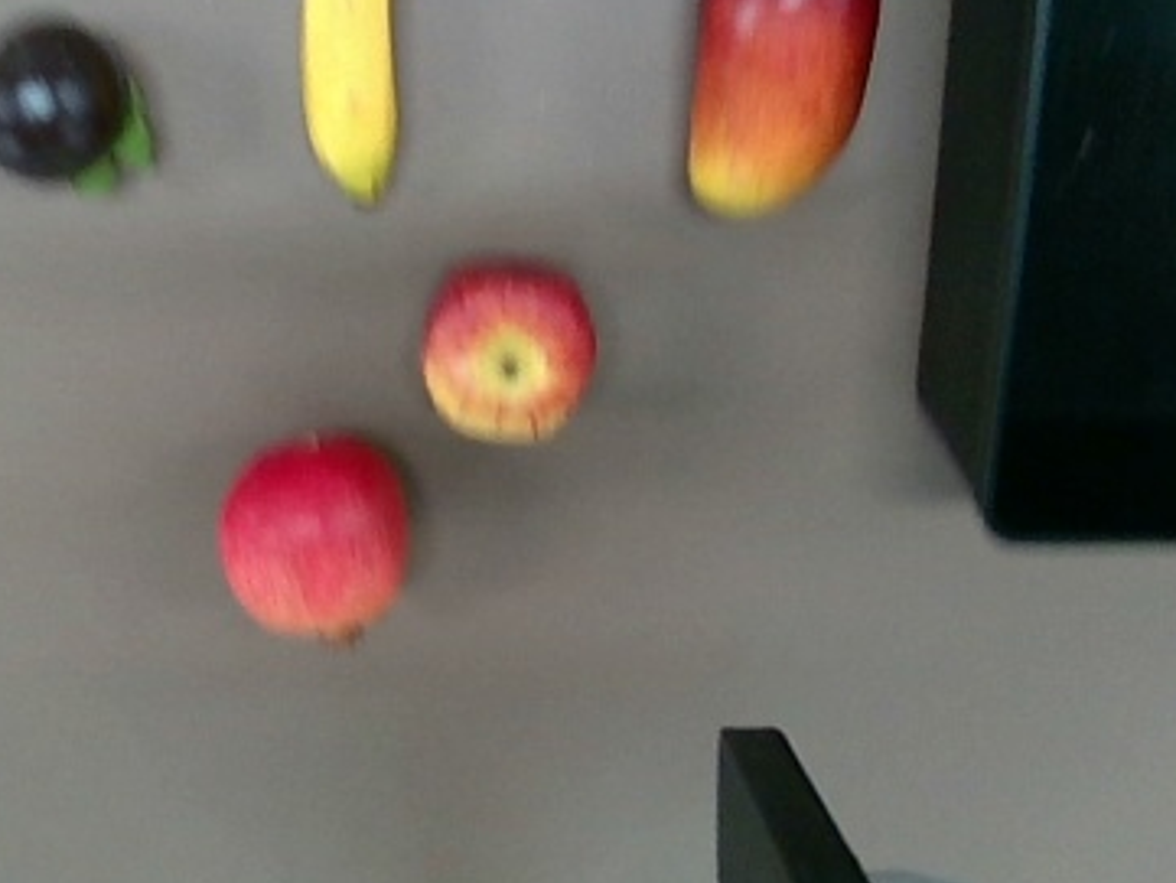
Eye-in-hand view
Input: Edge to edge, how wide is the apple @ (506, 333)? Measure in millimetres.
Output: About 62 millimetres, judging by the image.
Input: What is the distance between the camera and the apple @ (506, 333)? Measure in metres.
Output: I'd estimate 0.459 metres.
